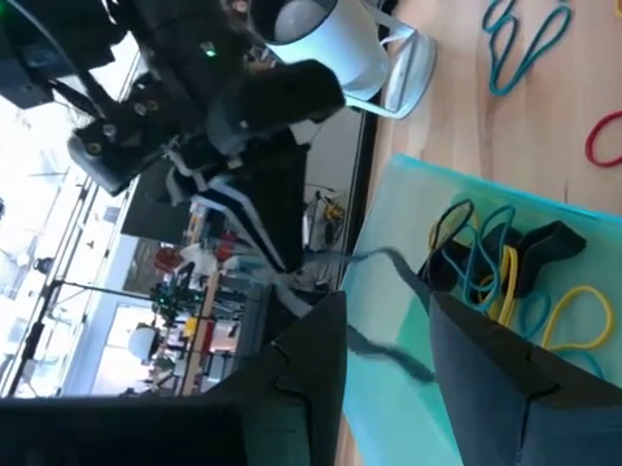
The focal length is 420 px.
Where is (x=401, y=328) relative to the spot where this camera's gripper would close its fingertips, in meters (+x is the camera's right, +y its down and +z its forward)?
(0.062, 0.067, 0.270)

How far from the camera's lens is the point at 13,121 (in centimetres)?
381.7

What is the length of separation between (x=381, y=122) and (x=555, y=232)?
391 millimetres

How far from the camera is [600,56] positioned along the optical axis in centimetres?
23.8

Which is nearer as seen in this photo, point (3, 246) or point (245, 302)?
point (245, 302)

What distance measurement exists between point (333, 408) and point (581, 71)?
0.898 feet

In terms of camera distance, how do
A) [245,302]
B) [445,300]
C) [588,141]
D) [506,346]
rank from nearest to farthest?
[506,346] < [445,300] < [588,141] < [245,302]

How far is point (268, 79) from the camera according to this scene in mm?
185

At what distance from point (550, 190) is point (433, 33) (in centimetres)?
31.7

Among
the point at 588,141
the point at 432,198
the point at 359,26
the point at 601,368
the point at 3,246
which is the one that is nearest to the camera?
the point at 601,368

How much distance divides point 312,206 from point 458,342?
3497 mm

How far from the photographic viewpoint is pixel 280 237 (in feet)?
0.815

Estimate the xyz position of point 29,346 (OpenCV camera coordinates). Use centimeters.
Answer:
(-235.2, 95.4, 372.8)

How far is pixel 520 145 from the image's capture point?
28.8 centimetres

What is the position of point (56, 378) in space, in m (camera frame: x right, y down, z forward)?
(-2.168, 1.251, 3.781)

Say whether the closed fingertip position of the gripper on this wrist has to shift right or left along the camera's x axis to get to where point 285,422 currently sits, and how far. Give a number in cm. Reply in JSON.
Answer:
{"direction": "left", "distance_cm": 2.3}

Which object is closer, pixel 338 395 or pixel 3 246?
pixel 338 395

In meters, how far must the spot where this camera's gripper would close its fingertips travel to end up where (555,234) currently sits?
0.151

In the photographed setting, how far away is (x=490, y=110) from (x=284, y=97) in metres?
0.221

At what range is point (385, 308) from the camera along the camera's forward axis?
0.386 m

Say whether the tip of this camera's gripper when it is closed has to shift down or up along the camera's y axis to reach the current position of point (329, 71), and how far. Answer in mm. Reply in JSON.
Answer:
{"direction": "up", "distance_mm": 96}

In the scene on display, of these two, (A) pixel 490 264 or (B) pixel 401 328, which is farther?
(B) pixel 401 328

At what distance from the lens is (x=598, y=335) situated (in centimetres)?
19.4

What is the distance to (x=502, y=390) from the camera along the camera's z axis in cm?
6.3

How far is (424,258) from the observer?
1.196 ft

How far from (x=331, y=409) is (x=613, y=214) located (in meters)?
0.205

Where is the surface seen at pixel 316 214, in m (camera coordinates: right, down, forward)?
(0.058, -0.155, 3.491)
